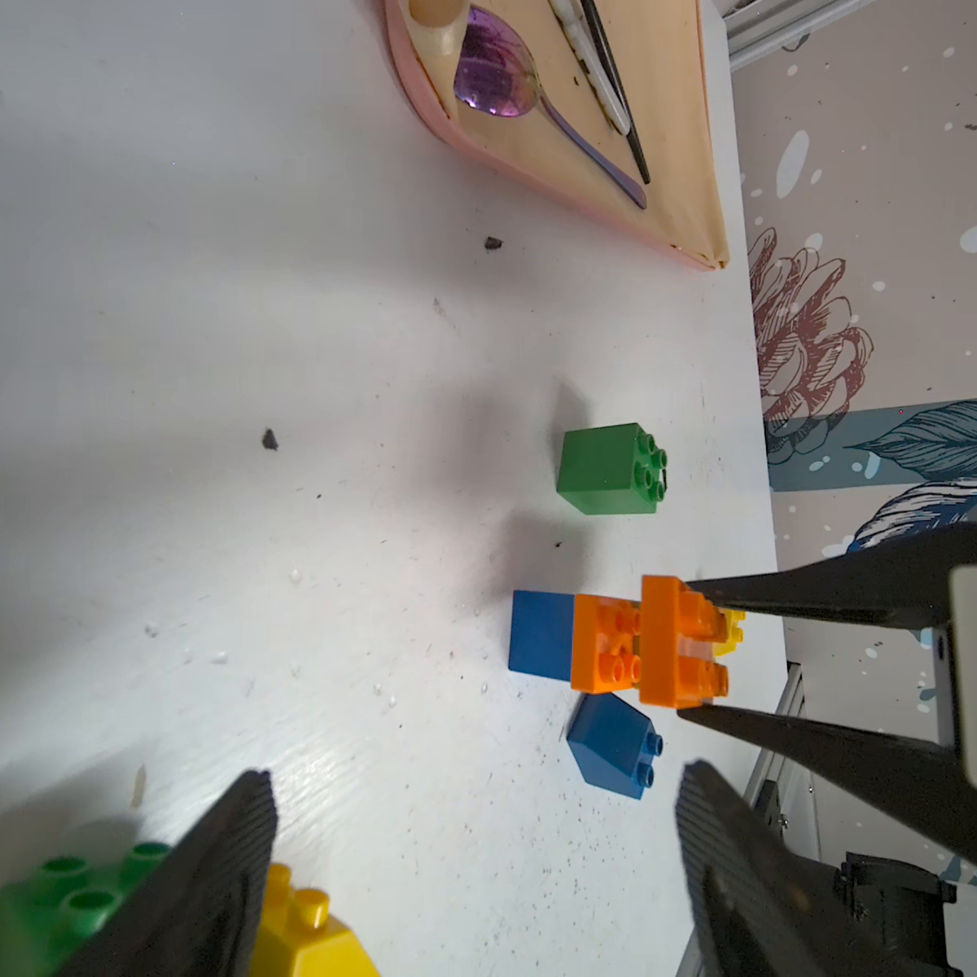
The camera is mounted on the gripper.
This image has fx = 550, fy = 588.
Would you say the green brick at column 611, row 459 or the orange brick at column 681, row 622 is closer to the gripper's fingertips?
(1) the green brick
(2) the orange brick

2

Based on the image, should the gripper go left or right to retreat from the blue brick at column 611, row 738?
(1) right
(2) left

2

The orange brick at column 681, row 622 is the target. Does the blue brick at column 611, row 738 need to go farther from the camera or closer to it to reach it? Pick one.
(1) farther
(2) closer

2

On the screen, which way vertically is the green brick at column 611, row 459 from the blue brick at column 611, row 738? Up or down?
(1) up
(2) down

1

